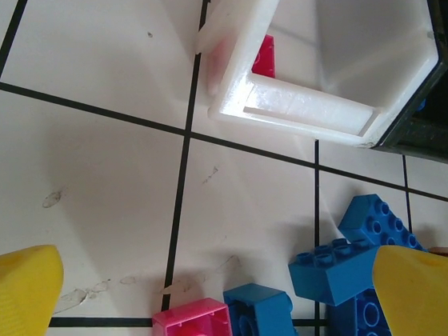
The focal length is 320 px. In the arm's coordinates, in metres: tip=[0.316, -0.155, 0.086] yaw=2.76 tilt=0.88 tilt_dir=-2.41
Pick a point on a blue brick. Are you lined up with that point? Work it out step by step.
Blue brick: at (258, 312)
Going straight down, the gripper lands at: (144, 253)
Gap right in the image ~ 0.046 m
Gap up in the image ~ -0.026 m
Image right, in the arm's axes = (cos(yaw), sin(yaw)) = (cos(2.76), sin(2.76)) = (-0.928, 0.372)
Image up, in the arm's axes = (-sin(yaw), cos(yaw)) = (-0.372, -0.928)
Move = gap right * image right + gap up * image up = 0.046 * (-0.928, 0.372) + (-0.026) * (-0.372, -0.928) = (-0.033, 0.041) m
Target = tip + move = (0.316, -0.155) + (-0.033, 0.041) = (0.283, -0.114) m
Distance to move = sqrt((-0.033)**2 + 0.041**2) = 0.053 m
Lined up (within 0.02 m)? 0.053 >= 0.02, so no
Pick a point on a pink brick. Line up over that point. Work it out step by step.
Pink brick: at (194, 322)
Going straight down, the gripper lands at: (144, 253)
Gap right in the image ~ 0.021 m
Gap up in the image ~ -0.030 m
Image right, in the arm's axes = (cos(yaw), sin(yaw)) = (cos(2.76), sin(2.76)) = (-0.928, 0.372)
Image up, in the arm's axes = (-sin(yaw), cos(yaw)) = (-0.372, -0.928)
Move = gap right * image right + gap up * image up = 0.021 * (-0.928, 0.372) + (-0.030) * (-0.372, -0.928) = (-0.008, 0.036) m
Target = tip + move = (0.316, -0.155) + (-0.008, 0.036) = (0.308, -0.119) m
Distance to move = sqrt((-0.008)**2 + 0.036**2) = 0.037 m
Lined up before moving (within 0.02 m)? 0.037 >= 0.02, so no
